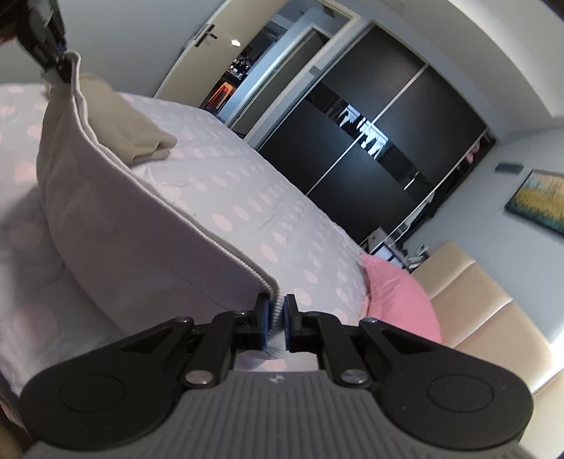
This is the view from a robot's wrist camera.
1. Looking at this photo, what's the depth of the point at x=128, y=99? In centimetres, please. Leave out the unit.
85.7
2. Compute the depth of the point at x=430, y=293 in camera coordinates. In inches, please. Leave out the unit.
52.0
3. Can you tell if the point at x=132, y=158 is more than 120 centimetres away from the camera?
Nope.
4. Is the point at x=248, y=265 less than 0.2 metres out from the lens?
Yep.
